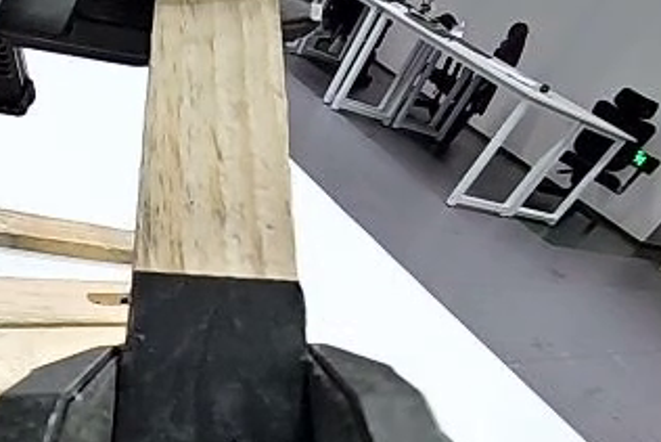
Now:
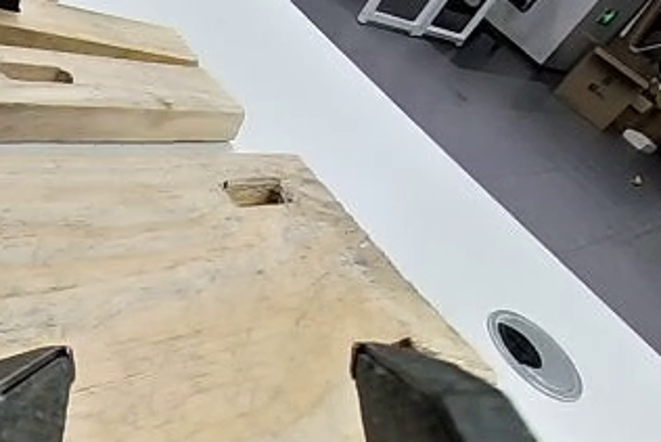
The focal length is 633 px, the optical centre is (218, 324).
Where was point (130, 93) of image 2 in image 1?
hidden
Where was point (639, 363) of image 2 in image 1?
out of view
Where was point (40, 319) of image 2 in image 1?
out of view
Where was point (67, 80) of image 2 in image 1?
hidden
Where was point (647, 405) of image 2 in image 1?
out of view
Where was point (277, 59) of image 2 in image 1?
[359, 300]
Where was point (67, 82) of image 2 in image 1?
hidden
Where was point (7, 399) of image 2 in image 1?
on the gripper
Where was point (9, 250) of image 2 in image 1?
out of view
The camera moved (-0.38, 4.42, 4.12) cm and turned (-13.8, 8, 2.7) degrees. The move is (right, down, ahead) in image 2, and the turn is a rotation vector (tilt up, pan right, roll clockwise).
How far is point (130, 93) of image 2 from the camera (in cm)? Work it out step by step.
Same point in image 1: hidden, so can't triangulate
Depth ≈ 27.5 cm
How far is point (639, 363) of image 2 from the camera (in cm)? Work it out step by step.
Same point in image 1: out of view, so can't triangulate
Depth ≈ 38.6 cm
